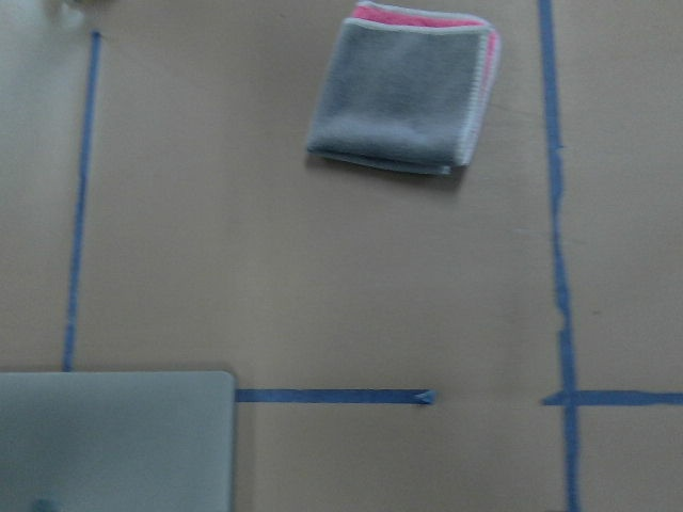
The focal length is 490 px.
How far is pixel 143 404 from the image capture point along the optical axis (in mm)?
391

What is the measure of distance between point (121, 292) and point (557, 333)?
1.145 feet

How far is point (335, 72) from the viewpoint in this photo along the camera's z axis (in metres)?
0.395

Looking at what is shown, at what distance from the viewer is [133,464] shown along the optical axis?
384 millimetres

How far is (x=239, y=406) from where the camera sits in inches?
15.06

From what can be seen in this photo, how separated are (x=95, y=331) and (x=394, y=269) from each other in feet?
0.852

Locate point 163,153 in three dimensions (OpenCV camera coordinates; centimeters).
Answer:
(-15.8, -9.0, 43.7)

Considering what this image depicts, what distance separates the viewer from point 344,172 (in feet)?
1.309

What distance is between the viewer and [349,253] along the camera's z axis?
38.6 cm

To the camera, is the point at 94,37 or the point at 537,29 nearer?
the point at 537,29

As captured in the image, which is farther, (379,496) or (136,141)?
(136,141)

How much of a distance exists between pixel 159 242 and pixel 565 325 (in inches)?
12.89

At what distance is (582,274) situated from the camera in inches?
13.72

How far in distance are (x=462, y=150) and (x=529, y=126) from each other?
0.061 metres

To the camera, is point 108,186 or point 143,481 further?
point 108,186

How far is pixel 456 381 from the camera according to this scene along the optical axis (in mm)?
354

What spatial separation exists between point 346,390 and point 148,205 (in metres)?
0.234

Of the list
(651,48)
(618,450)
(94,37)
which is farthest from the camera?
(94,37)

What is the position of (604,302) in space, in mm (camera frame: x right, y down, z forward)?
(182, 33, 342)

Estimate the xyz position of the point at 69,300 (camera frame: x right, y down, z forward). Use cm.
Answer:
(-23.9, 4.0, 43.1)

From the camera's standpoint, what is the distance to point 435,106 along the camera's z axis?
0.370 metres

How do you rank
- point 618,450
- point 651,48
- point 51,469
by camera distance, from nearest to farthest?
point 618,450, point 651,48, point 51,469

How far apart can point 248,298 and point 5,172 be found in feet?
0.918
